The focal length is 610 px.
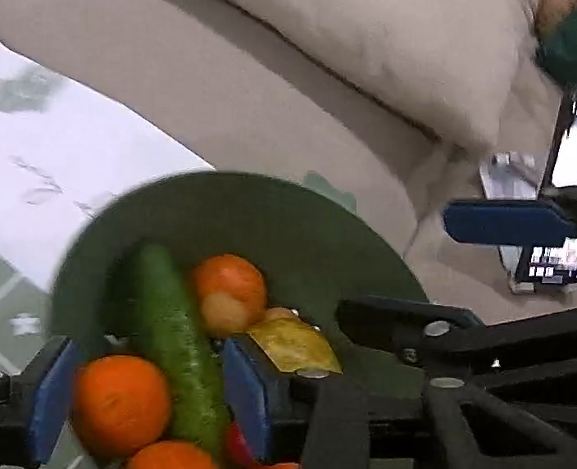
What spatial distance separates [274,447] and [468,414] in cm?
3.4

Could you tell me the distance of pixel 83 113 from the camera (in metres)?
0.418

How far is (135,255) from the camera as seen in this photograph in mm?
303

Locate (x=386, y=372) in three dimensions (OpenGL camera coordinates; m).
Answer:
(0.056, -0.075, -0.329)

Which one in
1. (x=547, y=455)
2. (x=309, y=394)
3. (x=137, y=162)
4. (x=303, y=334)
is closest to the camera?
(x=547, y=455)

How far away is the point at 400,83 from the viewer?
1.606ft

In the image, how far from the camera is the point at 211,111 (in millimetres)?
468

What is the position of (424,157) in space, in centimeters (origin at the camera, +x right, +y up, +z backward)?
(12.6, 6.8, -54.9)

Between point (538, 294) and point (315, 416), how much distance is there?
43.3 cm

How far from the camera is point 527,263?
0.453 meters

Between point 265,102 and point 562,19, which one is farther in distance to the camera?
point 562,19

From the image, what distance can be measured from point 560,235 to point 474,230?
0.033 metres

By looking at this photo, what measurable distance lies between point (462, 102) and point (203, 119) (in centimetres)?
21.1

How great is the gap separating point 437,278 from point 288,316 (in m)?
0.166

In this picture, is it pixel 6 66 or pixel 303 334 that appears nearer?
pixel 303 334

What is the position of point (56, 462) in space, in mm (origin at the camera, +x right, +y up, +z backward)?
(-111, -116, -275)

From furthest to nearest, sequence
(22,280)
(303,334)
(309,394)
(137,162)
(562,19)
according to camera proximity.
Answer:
(562,19)
(137,162)
(22,280)
(303,334)
(309,394)

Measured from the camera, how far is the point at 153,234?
311 mm

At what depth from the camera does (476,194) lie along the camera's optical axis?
520 mm

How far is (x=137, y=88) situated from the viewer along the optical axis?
0.454m

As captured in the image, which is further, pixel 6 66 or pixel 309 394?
pixel 6 66

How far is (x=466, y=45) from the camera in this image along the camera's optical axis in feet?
1.661

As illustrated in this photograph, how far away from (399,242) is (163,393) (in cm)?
28.1
